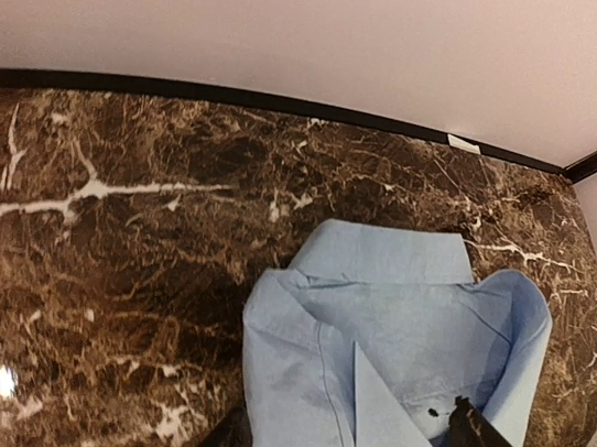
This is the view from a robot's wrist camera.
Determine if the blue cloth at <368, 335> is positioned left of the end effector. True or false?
False

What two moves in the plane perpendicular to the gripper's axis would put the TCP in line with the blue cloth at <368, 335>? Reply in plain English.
In the end effector's frame, pointing the fingers straight at the blue cloth at <368, 335> calls for a shift of 1.6cm right and 10.1cm down.

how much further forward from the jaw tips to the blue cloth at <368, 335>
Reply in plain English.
The approach depth from the fingertips to the blue cloth at <368, 335> is about 15.5cm.

